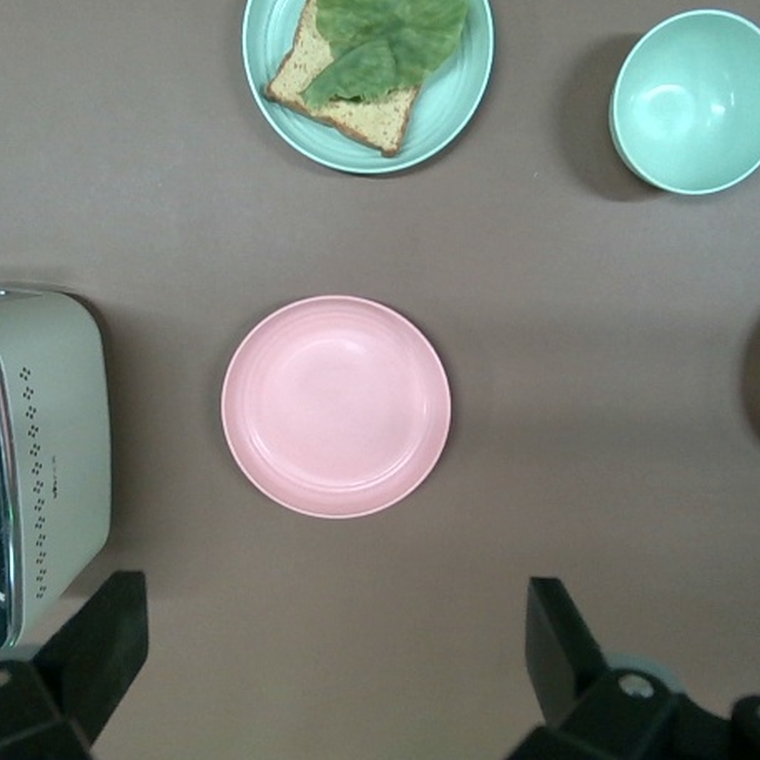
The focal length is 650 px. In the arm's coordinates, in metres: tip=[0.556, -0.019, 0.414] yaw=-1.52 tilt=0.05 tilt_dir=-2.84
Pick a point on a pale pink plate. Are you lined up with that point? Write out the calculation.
Pale pink plate: pixel (336, 408)
Going straight down, the gripper lands at: (362, 374)
Offset right in the image ≈ -0.022 m
Offset up in the image ≈ -0.029 m
Image right, in the arm's axes = (cos(yaw), sin(yaw)) = (cos(-1.52), sin(-1.52)) = (0.051, -0.999)
Image up, in the arm's axes = (-sin(yaw), cos(yaw)) = (0.999, 0.051)
Move = offset right × image right + offset up × image up = -0.022 × (0.051, -0.999) + (-0.029) × (0.999, 0.051) = (-0.030, 0.020) m
Target = tip + move = (0.556, -0.019) + (-0.030, 0.020) = (0.526, 0.001) m
Length of the move = √((-0.030)² + 0.020²) = 0.036 m
Lined up (within 0.02 m)? 0.036 ≥ 0.02, so no
